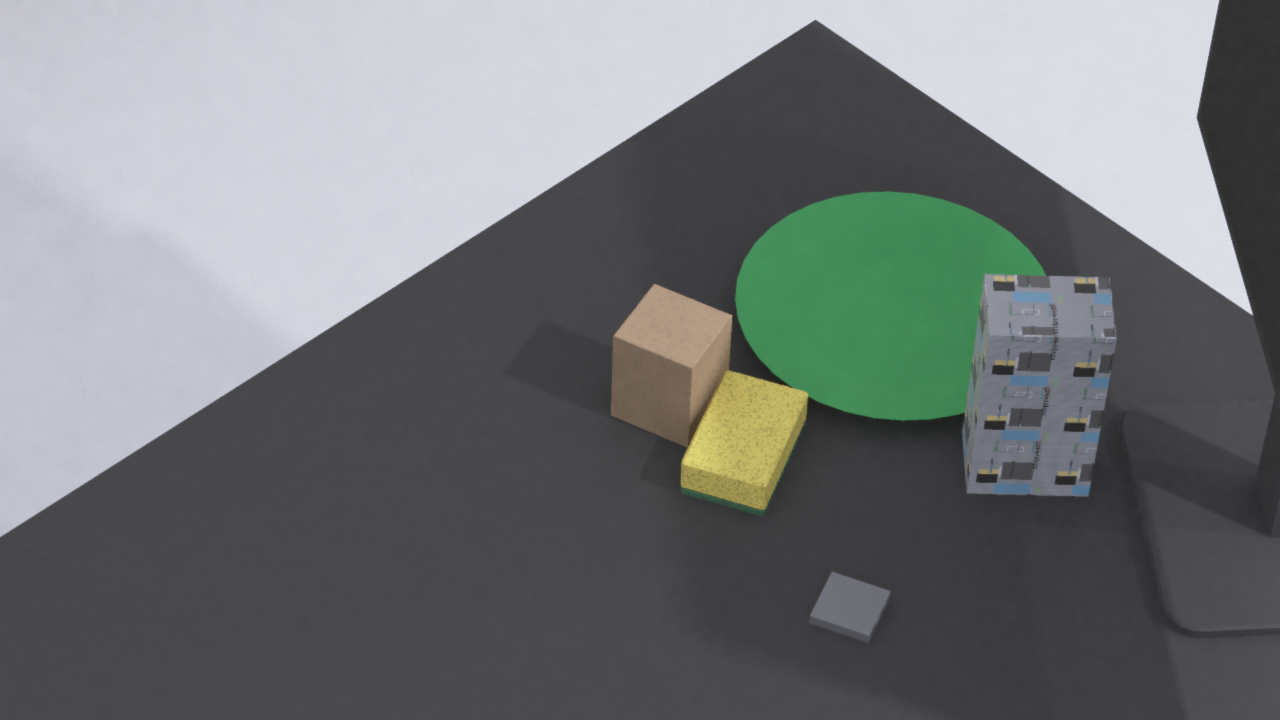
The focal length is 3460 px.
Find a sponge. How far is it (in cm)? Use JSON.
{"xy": [744, 443], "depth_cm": 254.1}
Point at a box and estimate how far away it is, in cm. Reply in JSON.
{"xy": [1038, 384], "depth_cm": 247.2}
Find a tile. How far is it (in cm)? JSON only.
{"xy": [850, 607], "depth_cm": 247.1}
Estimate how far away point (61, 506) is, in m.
2.527
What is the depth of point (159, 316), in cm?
383.7
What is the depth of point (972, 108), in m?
4.109
